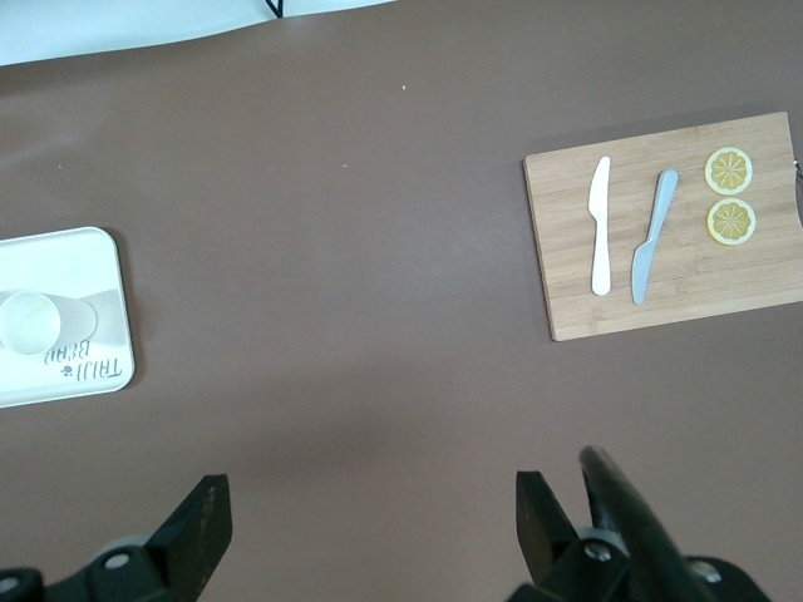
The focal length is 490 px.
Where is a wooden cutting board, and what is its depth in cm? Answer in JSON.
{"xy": [565, 250], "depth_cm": 61.3}
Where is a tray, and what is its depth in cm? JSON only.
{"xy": [88, 294], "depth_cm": 64.3}
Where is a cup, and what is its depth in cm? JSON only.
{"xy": [26, 322], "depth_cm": 58.0}
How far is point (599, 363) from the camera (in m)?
0.626
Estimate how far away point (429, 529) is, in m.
0.637
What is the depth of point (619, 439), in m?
0.627
